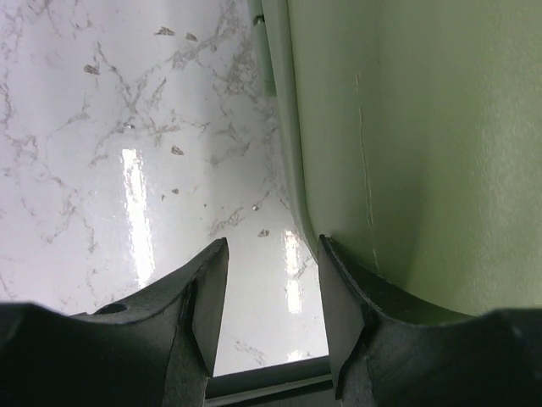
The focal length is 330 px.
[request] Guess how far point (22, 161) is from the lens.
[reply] About 24.9 centimeters
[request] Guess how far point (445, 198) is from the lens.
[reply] About 11.8 centimeters
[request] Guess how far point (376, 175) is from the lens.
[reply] About 14.0 centimeters
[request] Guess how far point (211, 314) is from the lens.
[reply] About 11.1 centimeters
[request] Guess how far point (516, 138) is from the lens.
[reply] About 10.2 centimeters
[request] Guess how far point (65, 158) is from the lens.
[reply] About 25.5 centimeters
